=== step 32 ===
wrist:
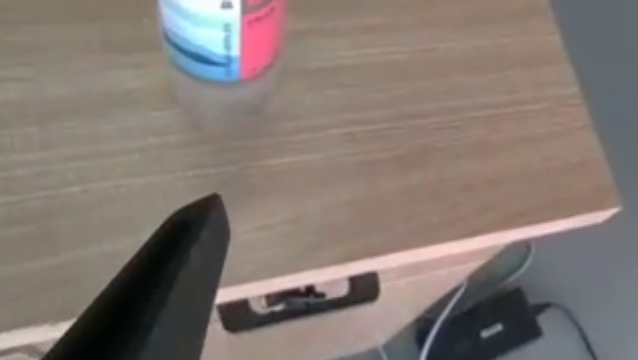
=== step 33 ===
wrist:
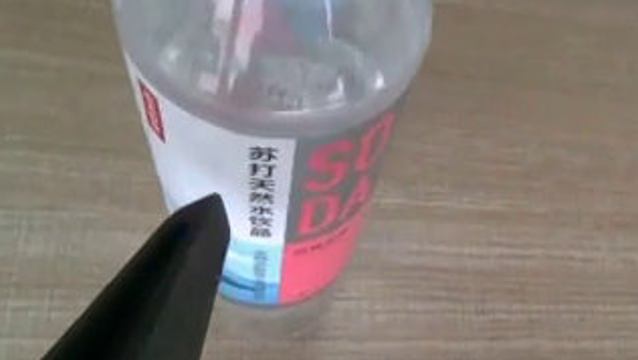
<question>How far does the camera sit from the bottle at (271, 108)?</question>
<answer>11 cm.</answer>
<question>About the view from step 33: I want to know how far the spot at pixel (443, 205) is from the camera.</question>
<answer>28 cm.</answer>
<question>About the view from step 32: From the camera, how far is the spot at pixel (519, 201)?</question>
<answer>38 cm.</answer>
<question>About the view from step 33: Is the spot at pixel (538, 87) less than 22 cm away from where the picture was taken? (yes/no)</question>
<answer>No.</answer>
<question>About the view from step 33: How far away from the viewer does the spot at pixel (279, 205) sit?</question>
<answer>14 cm.</answer>
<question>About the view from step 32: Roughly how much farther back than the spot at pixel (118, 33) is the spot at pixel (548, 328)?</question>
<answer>75 cm.</answer>
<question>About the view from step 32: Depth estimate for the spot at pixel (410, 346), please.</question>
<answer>109 cm.</answer>
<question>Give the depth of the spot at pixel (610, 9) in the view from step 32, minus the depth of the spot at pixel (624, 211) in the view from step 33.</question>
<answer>118 cm.</answer>
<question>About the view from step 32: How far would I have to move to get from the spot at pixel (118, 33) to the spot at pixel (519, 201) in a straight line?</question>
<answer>24 cm.</answer>
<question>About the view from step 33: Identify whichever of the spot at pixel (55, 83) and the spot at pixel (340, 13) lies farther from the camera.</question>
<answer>The spot at pixel (55, 83).</answer>
